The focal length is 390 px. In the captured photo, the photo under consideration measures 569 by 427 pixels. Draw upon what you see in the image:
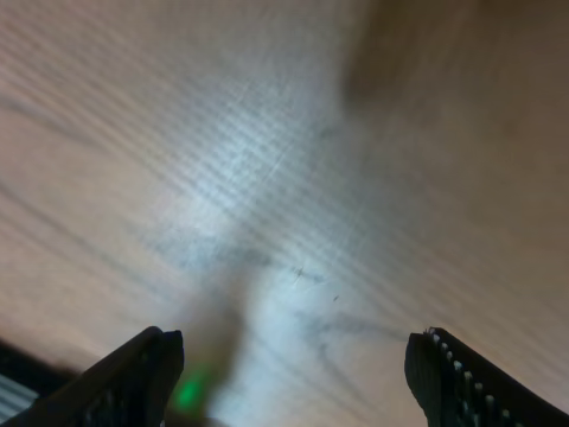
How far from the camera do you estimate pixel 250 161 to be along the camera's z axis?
0.195 metres

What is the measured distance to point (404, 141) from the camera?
0.177 meters

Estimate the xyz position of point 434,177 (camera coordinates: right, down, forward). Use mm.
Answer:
(72, -17, 182)

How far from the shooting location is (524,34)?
0.149 metres

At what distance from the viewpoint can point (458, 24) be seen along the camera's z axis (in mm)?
152

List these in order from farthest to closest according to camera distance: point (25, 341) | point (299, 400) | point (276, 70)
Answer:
point (25, 341) > point (299, 400) > point (276, 70)

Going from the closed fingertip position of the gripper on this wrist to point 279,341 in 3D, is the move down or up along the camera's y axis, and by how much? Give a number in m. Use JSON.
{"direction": "down", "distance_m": 0.048}

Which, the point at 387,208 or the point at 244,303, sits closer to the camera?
the point at 387,208

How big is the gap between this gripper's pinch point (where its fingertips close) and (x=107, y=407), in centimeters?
4.3

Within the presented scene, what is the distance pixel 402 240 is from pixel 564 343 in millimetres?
113

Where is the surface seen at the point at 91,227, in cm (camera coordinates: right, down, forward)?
(-11.5, 0.8, 23.3)

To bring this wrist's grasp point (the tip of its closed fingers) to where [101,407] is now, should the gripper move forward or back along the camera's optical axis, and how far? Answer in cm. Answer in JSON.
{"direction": "back", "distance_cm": 3.0}

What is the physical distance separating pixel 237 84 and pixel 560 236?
0.564 ft

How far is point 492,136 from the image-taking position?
6.63 inches

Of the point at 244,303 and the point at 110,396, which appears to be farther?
the point at 244,303

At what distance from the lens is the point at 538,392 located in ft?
0.748

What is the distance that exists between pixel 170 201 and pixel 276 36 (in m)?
0.104

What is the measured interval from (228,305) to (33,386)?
0.178 m

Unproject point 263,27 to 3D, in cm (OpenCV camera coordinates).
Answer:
(-0.9, -8.0, 16.6)

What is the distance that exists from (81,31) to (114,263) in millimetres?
132

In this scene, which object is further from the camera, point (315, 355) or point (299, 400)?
point (299, 400)

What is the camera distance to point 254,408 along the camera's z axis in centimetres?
28.3

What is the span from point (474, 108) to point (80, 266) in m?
0.243

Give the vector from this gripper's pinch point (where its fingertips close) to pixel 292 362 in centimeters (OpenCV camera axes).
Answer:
(0.3, 6.4, 15.9)

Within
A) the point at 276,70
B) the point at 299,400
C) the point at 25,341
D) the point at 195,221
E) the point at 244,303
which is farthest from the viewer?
the point at 25,341

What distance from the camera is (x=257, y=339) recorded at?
250mm

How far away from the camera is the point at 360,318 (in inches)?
8.94
